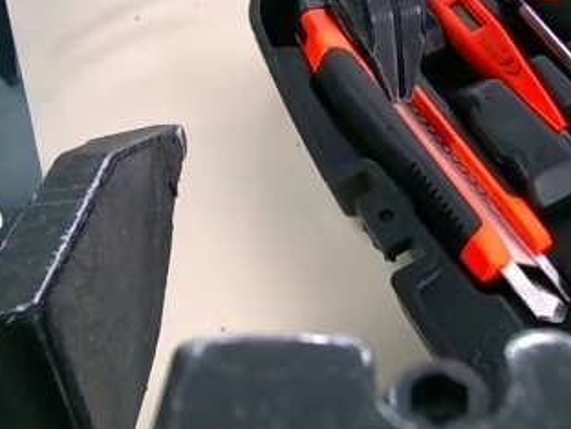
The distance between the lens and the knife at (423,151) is 8.8 inches.
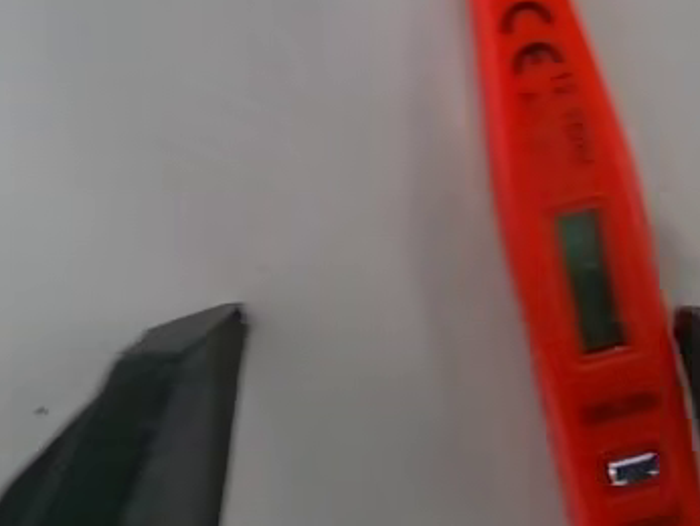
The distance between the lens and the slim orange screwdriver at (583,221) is 3.4 inches.
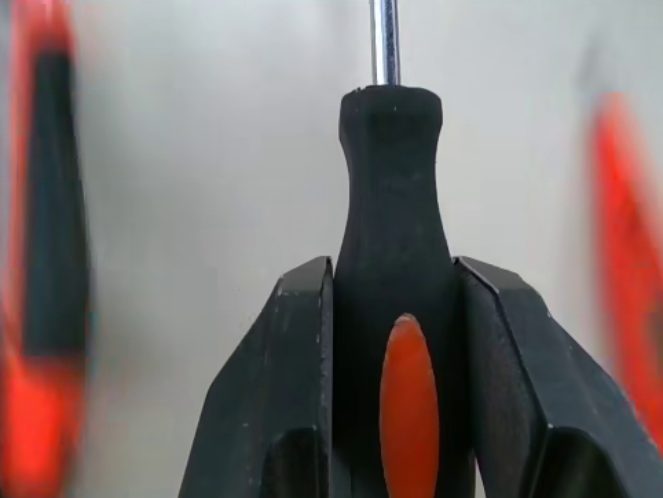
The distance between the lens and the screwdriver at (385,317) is 3.1 inches.
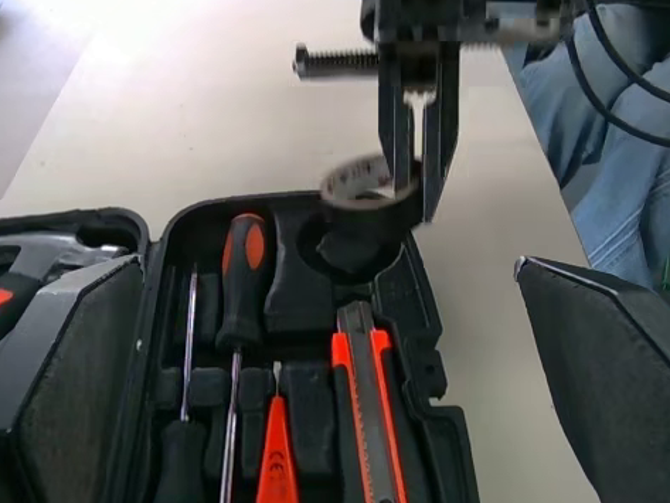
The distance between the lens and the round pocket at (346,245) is 12.4 inches.
